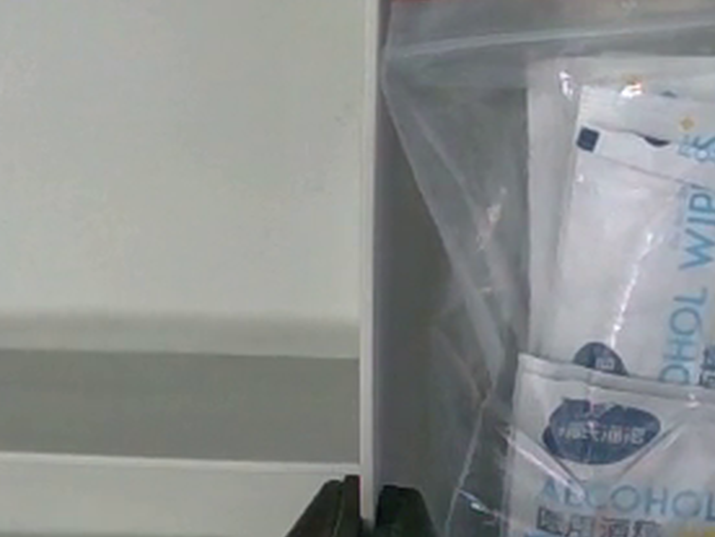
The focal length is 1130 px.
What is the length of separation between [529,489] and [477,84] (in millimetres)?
50

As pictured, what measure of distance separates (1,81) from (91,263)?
2.6 cm

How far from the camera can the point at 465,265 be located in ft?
0.46

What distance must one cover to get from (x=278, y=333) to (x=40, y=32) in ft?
0.16

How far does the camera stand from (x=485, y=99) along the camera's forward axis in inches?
5.37

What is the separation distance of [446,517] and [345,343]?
28mm

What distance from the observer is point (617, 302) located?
135mm

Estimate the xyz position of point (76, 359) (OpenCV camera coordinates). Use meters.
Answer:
(-0.039, 0.013, 0.157)

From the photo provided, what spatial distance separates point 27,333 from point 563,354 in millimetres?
75

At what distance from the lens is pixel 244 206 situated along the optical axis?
0.15 metres

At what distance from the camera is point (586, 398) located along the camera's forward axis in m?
0.14

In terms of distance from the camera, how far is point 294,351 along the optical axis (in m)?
0.16

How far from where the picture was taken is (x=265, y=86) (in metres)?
0.15

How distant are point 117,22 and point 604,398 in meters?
0.08

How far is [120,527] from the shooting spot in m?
0.16

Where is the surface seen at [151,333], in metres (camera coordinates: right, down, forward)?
(-0.028, 0.009, 0.158)

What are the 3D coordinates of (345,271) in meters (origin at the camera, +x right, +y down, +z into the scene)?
(-0.001, 0.001, 0.154)

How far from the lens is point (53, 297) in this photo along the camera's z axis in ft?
0.52
